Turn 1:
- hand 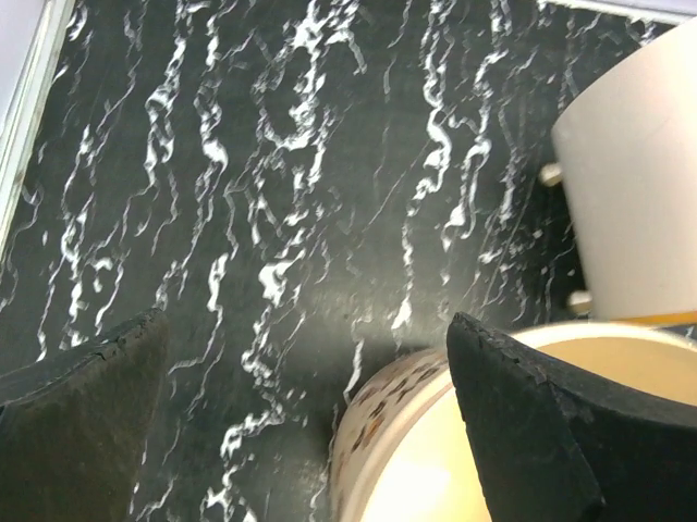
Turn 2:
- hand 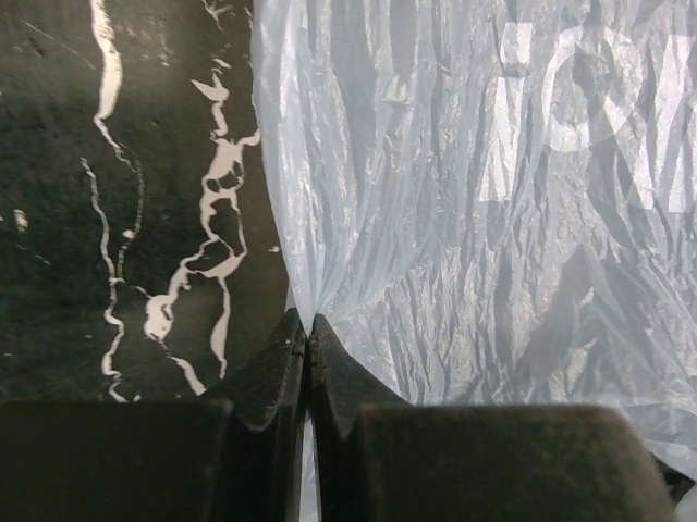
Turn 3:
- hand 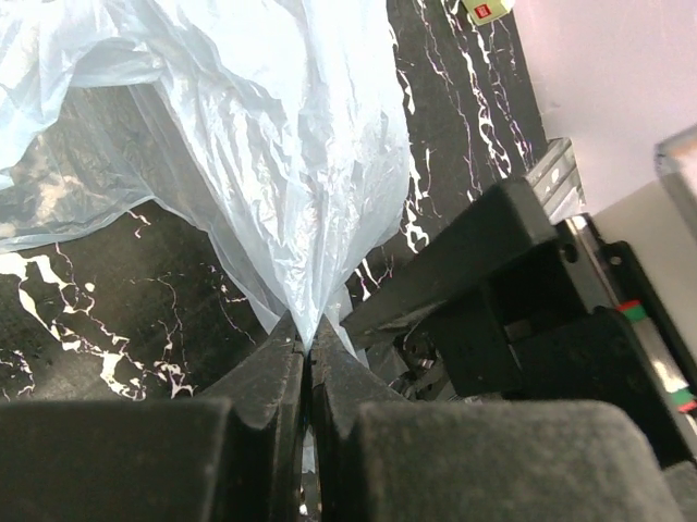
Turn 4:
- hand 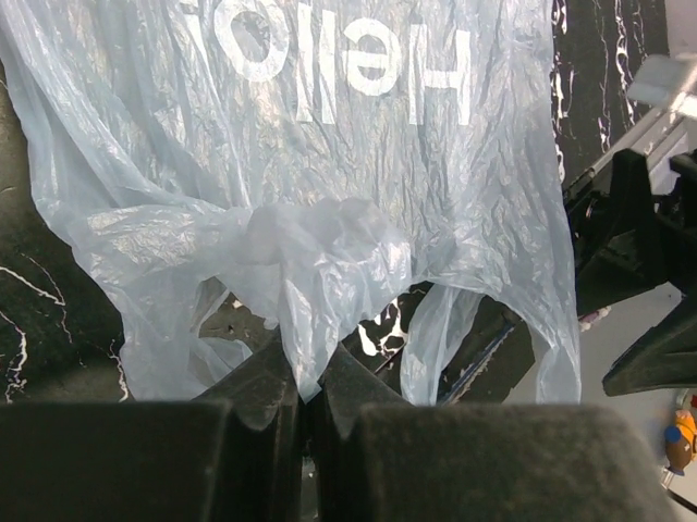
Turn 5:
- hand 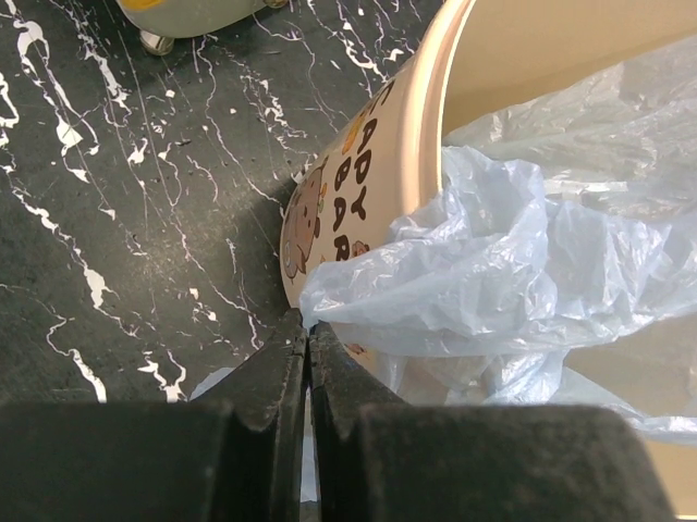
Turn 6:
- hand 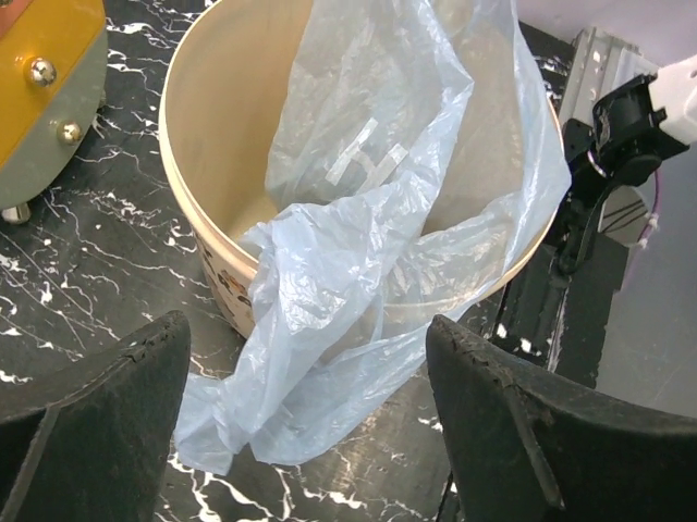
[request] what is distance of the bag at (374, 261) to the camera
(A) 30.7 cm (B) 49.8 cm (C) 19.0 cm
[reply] C
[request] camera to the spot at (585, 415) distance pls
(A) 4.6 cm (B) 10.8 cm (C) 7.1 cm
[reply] C
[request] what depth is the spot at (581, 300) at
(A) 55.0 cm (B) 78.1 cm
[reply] A
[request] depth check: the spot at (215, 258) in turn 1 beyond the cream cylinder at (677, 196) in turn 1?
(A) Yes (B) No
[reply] A
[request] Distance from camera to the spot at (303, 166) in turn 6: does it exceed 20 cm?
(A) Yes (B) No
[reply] A
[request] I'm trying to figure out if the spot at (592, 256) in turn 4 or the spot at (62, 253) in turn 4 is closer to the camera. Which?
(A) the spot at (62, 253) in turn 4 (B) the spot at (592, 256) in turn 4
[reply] A
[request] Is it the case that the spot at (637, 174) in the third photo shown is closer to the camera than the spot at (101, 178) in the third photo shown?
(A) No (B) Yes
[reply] A
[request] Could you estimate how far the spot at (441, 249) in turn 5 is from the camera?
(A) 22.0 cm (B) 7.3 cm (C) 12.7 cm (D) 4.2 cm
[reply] C
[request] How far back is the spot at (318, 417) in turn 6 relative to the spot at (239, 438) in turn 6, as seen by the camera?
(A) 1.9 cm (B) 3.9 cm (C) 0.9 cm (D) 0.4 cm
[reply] B
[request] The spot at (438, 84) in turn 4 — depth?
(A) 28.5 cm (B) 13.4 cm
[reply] A
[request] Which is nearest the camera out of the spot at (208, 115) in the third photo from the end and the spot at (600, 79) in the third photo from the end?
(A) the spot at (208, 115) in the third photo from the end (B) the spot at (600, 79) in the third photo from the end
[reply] A
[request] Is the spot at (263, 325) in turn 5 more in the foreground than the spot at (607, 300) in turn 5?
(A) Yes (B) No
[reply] B
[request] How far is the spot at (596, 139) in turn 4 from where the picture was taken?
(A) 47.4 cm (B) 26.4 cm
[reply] A
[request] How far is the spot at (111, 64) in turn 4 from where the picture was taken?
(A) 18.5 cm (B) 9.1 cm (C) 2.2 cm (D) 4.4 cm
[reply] A
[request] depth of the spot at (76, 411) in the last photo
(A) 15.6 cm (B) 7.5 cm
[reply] B
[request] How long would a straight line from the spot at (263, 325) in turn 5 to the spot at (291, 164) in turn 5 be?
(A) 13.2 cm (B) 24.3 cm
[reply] A
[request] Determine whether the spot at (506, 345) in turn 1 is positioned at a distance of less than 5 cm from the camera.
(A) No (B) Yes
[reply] A
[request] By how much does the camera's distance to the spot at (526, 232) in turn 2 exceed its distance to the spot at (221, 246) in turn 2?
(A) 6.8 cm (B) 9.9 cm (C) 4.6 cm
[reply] A
